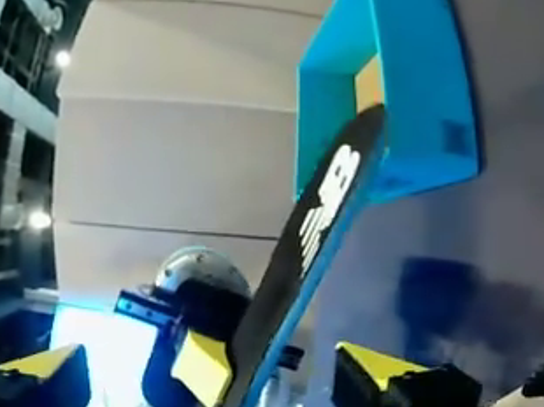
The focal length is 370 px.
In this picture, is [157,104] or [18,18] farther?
[18,18]

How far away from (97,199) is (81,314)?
24.68 inches

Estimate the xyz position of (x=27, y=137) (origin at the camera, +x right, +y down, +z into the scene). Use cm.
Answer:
(-425.7, -121.4, 540.6)

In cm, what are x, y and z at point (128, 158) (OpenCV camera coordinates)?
(-72.0, -23.2, 176.8)

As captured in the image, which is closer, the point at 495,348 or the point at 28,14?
the point at 495,348

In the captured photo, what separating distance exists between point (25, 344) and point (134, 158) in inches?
236.14

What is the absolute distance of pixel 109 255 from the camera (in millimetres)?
1843

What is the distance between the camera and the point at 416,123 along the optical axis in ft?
1.281

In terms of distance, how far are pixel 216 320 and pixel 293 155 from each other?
5.607ft

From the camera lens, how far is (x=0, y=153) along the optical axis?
15.591 feet

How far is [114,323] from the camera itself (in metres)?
1.719

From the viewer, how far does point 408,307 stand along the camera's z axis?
540 millimetres

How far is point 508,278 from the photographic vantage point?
343 millimetres

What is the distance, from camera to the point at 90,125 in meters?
1.699

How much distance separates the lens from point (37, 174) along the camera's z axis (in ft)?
18.765

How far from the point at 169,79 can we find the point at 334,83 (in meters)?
1.240

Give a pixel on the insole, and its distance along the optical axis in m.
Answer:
[302,283], 0.124 m

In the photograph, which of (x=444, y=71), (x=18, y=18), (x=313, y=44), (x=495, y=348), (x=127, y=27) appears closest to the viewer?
(x=495, y=348)
